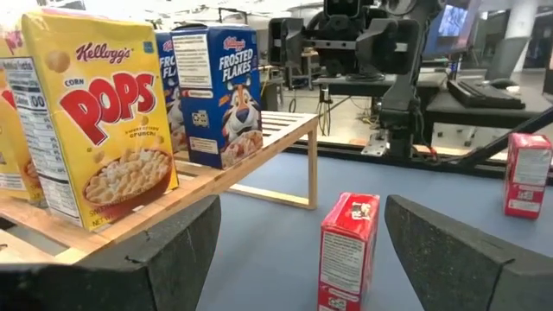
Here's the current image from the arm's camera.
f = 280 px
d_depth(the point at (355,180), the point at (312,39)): 9.8in
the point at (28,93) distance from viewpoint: 5.6in
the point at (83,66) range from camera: 6.0in
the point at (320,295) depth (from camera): 10.7in
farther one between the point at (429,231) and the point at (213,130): The point at (213,130)
